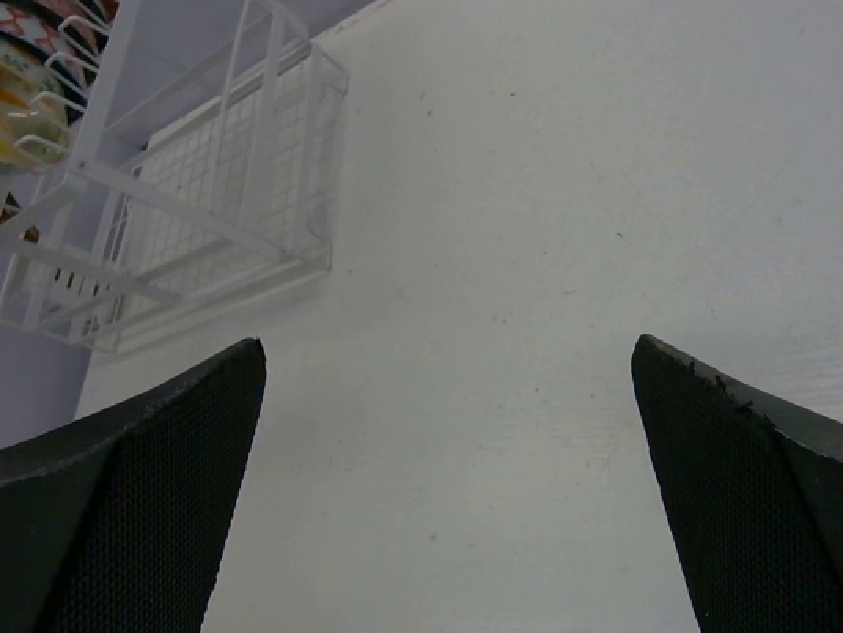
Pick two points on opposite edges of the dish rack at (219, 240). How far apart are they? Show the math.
True size ≈ 25.7 cm
Opposite edges: (68, 105), (333, 217)
Size in the image = √((333 − 68)² + (217 − 105)²) = 288 px
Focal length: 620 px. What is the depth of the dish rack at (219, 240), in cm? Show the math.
Depth = focal length × true size / size in the image = 620 × 25.7 / 288 = 55.3 cm
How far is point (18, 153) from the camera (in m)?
0.441
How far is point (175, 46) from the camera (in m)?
0.810
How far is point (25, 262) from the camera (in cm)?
78.1
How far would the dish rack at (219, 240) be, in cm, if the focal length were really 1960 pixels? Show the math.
Depth = focal length × true size / size in the image = 1960 × 25.7 / 288 = 174.9 cm
